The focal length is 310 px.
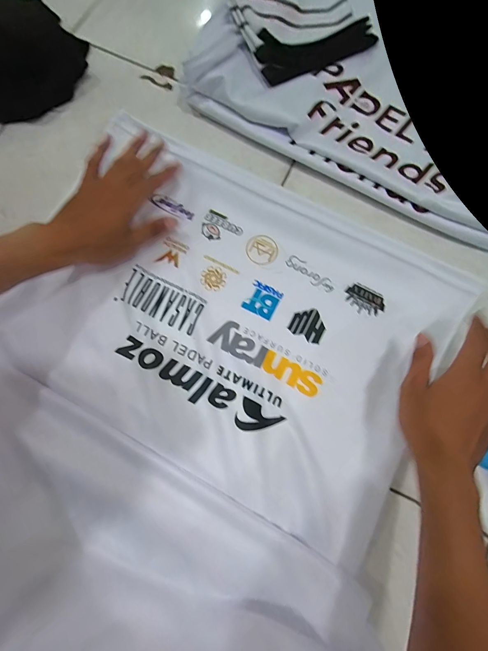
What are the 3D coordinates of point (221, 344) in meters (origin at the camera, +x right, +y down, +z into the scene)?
(-0.028, 0.024, 0.394)

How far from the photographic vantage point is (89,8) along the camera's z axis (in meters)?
0.49

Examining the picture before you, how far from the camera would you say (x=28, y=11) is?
442 millimetres

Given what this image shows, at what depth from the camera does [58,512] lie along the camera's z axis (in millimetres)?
331

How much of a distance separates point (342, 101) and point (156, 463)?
533 millimetres

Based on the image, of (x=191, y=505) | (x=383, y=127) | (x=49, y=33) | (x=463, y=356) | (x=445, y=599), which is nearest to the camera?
(x=445, y=599)

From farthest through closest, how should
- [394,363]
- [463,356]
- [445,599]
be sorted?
[394,363]
[463,356]
[445,599]

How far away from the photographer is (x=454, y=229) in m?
0.41

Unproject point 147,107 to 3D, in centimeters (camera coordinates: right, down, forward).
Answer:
(-14.7, -33.1, 47.7)

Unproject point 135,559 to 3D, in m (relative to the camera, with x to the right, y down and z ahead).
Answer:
(-0.115, 0.249, 0.333)

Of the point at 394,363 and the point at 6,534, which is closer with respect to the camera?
the point at 6,534

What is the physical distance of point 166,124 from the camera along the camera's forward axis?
1.501ft

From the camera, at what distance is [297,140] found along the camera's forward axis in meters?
0.43

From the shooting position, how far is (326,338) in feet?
1.30

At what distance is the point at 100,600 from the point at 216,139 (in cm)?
56.0

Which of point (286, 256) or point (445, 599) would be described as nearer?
point (445, 599)

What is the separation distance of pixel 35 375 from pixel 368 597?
0.44m

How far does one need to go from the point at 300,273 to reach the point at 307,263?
16 millimetres

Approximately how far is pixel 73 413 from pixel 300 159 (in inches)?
17.27

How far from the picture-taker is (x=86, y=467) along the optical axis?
34.9 centimetres

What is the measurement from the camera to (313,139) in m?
0.42

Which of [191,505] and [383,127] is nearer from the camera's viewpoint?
[191,505]

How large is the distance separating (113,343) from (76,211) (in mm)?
158
